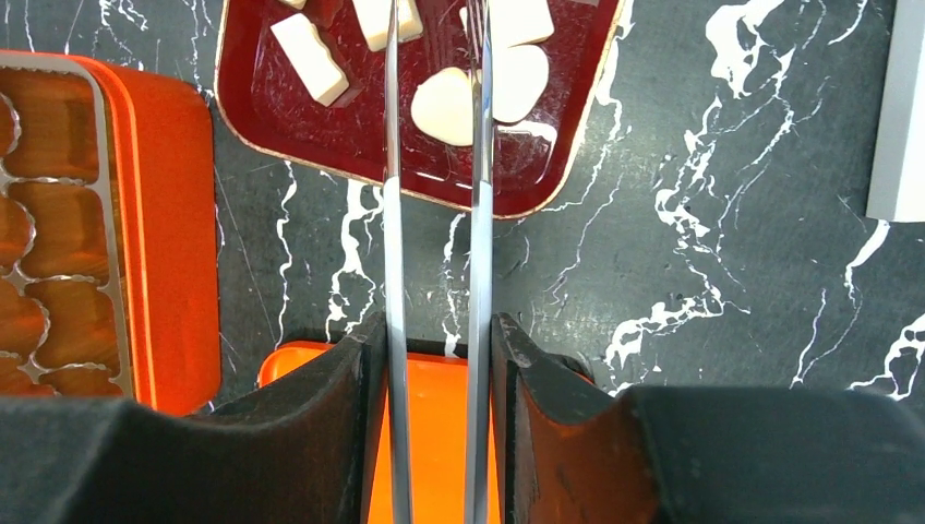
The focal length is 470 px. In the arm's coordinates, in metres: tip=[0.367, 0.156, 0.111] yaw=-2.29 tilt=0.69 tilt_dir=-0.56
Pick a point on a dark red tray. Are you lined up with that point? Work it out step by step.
Dark red tray: at (325, 137)
Where the gripper would land if lowered straight down: (469, 265)
Offset right in the picture ≈ -0.071 m
Offset up in the picture ≈ 0.064 m
Picture right, in the arm's axes = (cos(yaw), sin(yaw)) = (cos(-2.29), sin(-2.29)) = (-0.659, -0.752)
Picture up, in the arm's axes = (-sin(yaw), cos(yaw)) = (0.752, -0.659)
Move = offset right × picture right + offset up × picture up = -0.071 × (-0.659, -0.752) + 0.064 × (0.752, -0.659) = (0.095, 0.011) m
New position = tip + move = (0.367, 0.156) + (0.095, 0.011) = (0.462, 0.167) m
Distance to move = √(0.095² + 0.011²) = 0.096 m
Lined up (within 0.02 m)? 0.096 ≥ 0.02, so no
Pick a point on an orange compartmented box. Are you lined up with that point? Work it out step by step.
Orange compartmented box: at (107, 193)
Where the gripper would land if lowered straight down: (469, 265)
Offset right in the picture ≈ -0.136 m
Offset up in the picture ≈ 0.039 m
Picture right, in the arm's axes = (cos(yaw), sin(yaw)) = (cos(-2.29), sin(-2.29)) = (-0.659, -0.752)
Picture up, in the arm's axes = (-sin(yaw), cos(yaw)) = (0.752, -0.659)
Move = offset right × picture right + offset up × picture up = -0.136 × (-0.659, -0.752) + 0.039 × (0.752, -0.659) = (0.119, 0.077) m
New position = tip + move = (0.367, 0.156) + (0.119, 0.077) = (0.486, 0.233) m
Distance to move = √(0.119² + 0.077²) = 0.142 m
Lined up (within 0.02 m)? 0.142 ≥ 0.02, so no
